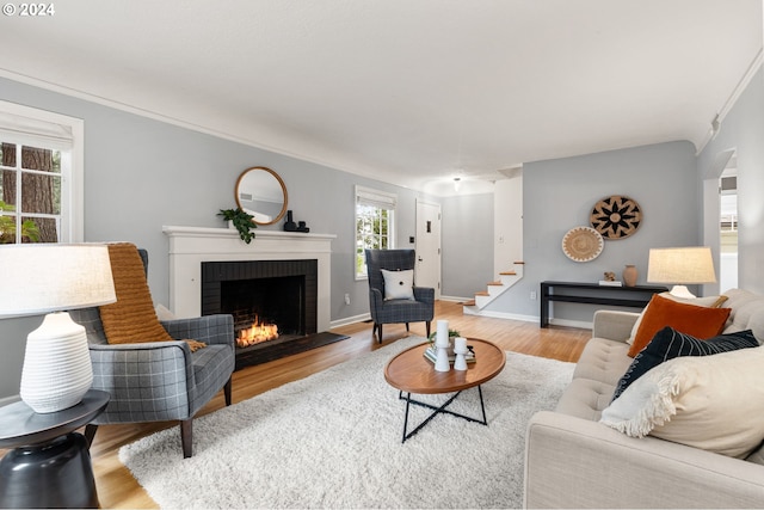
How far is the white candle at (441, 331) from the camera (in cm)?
216.2
